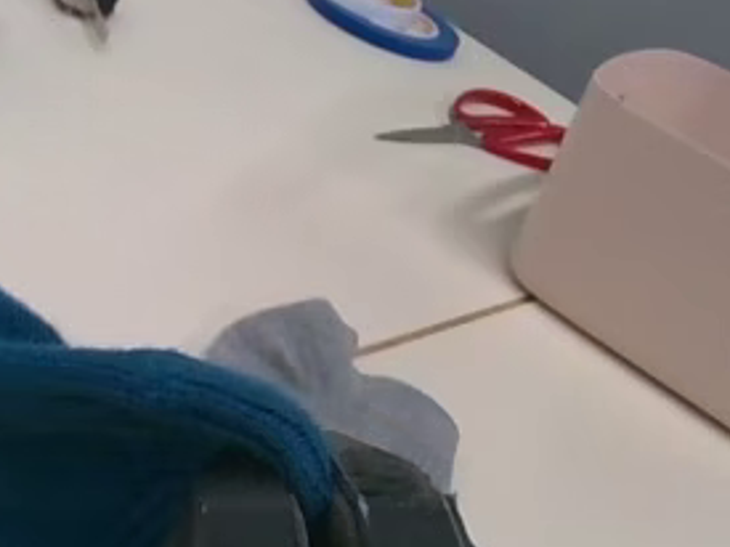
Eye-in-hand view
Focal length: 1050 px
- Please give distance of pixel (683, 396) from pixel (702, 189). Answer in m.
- 0.091 m
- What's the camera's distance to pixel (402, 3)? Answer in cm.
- 78.2 cm
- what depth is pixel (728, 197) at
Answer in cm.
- 43.7 cm
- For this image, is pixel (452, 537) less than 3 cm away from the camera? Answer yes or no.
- no
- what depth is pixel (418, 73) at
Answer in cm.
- 71.1 cm
